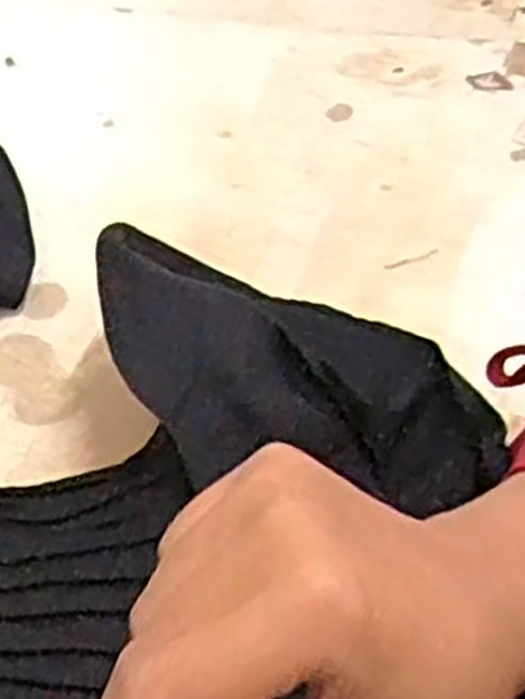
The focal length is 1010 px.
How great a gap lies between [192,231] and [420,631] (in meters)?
0.400

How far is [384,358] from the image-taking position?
0.501 meters

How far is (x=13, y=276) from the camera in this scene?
566 mm

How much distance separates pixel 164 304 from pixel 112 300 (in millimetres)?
23

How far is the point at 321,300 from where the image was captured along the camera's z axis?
55.2 centimetres

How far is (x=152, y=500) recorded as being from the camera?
389 millimetres

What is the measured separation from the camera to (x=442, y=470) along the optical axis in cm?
43.0

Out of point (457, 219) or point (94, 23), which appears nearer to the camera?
point (457, 219)

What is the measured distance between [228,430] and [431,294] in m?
0.180

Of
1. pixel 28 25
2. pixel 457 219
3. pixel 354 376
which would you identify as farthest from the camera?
pixel 28 25

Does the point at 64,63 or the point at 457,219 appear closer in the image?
the point at 457,219

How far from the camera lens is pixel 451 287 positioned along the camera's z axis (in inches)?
21.56

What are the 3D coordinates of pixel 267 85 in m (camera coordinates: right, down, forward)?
(0.003, -0.184, 0.698)

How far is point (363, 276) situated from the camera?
1.851ft

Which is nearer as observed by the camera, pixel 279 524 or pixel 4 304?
pixel 279 524

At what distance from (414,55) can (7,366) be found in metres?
0.375

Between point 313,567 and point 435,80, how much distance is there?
547 millimetres

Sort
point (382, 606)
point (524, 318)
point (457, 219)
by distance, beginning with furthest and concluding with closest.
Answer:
point (457, 219), point (524, 318), point (382, 606)

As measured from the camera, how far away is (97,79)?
69.7 centimetres

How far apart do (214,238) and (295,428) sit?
19.2 cm

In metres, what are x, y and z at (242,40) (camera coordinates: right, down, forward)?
(-0.015, -0.234, 0.752)

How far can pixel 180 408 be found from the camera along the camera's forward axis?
0.410 meters

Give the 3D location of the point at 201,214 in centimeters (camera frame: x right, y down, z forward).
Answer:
(-3.7, -8.1, 60.3)
